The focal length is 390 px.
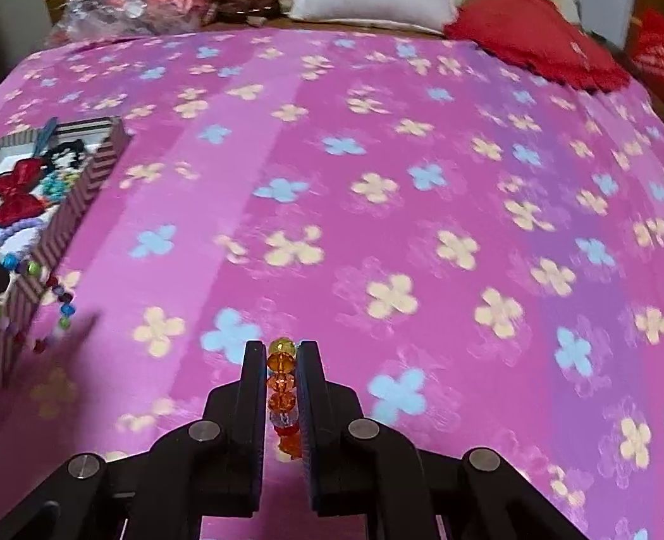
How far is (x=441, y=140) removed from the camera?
41.7cm

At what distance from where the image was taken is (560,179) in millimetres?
386

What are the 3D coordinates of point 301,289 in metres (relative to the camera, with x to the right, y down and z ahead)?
(-0.022, 0.014, 0.283)

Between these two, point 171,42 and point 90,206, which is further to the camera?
point 171,42

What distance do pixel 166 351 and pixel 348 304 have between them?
13.1 cm

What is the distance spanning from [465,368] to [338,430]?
0.199 m

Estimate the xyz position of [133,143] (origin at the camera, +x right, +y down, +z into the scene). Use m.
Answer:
(-0.234, -0.152, 0.405)

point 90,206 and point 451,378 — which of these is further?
point 90,206

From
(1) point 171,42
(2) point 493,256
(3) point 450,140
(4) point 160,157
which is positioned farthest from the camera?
(1) point 171,42

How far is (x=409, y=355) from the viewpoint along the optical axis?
0.828 feet

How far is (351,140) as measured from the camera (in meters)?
0.409

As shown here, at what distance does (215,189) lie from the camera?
0.351 meters

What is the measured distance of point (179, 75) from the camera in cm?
53.3

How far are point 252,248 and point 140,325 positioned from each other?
0.350ft

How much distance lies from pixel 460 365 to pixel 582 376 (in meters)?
0.104

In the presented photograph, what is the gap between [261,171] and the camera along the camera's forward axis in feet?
1.207

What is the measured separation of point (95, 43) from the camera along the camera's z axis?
2.240 ft

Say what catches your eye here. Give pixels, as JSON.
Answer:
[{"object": "orange bracelet", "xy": [282, 395]}]
